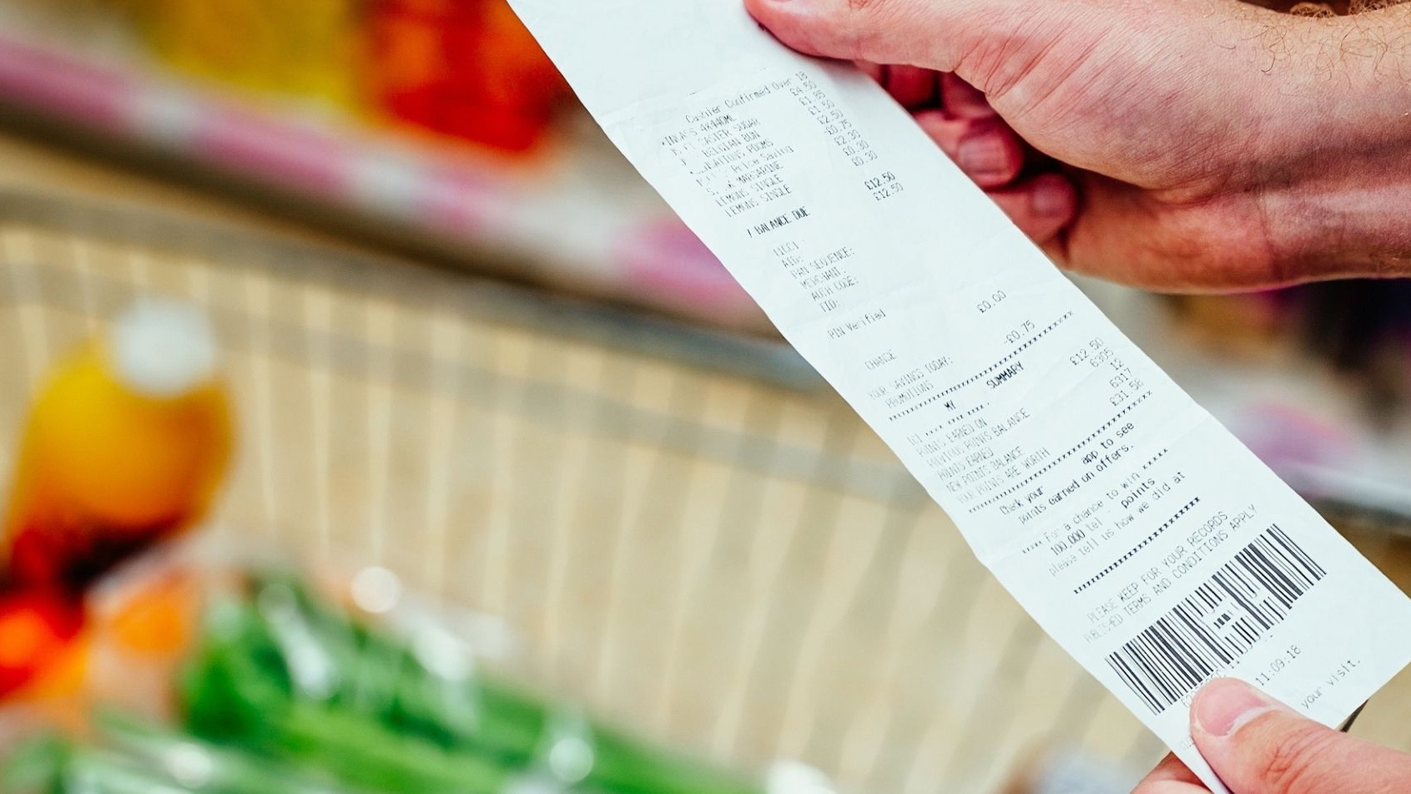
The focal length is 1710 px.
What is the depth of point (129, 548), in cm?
72.8
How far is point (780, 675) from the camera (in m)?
0.82
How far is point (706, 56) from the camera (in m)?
0.44
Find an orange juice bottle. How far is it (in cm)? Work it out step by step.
Location: (119, 448)
Opposite edges: (36, 584), (199, 311)
Apparent span = √((199 - 36)² + (584 - 311)²) = 318 px
Physical span ≈ 12.9 cm
Distance from the camera = focal length · physical span / apparent span = 1710 · 12.9 / 318 = 69.4 cm
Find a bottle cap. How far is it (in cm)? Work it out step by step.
Location: (163, 347)
Opposite edges: (109, 340), (220, 357)
Apparent span = √((220 - 109)² + (357 - 340)²) = 112 px
Physical span ≈ 4.4 cm
Distance from the camera = focal length · physical span / apparent span = 1710 · 4.4 / 112 = 67.2 cm
